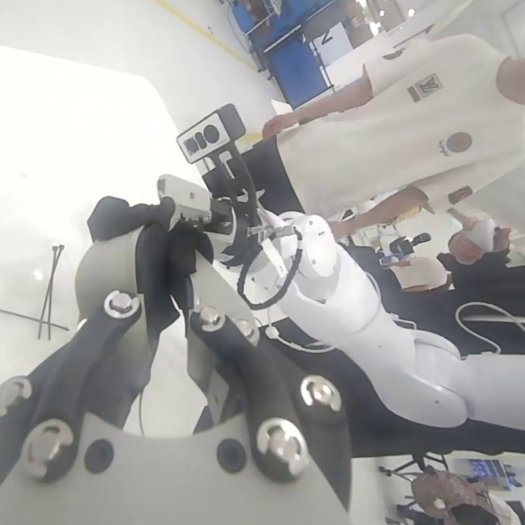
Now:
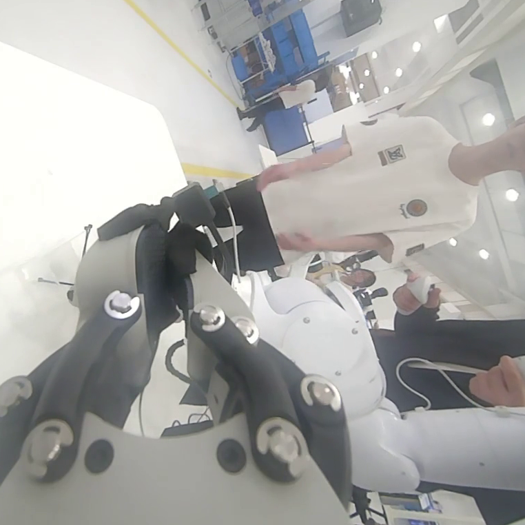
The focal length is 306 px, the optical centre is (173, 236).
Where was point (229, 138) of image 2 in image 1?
[236, 99]
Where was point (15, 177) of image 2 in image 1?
out of view
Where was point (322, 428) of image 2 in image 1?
on the gripper
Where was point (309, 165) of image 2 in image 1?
[329, 114]
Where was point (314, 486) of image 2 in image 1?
on the gripper
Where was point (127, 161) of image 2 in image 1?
[118, 145]
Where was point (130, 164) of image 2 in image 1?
[123, 147]
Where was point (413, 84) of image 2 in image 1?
out of view
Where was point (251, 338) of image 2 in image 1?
on the gripper
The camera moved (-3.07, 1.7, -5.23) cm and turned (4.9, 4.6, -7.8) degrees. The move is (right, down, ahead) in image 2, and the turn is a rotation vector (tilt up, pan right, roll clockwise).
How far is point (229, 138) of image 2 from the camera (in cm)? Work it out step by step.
Same point in image 1: (236, 99)
Lens distortion: small
With the camera's turn undone = (236, 99) rotated by (-4.9, -4.6, 7.8) degrees = (225, 139)
Parallax in x = 225 - 229 = -4 px, too small to triangulate
Depth by eye ~ 401.4 cm
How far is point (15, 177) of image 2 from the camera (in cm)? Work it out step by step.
Same point in image 1: out of view, so can't triangulate
Depth by eye ~ 37.5 cm
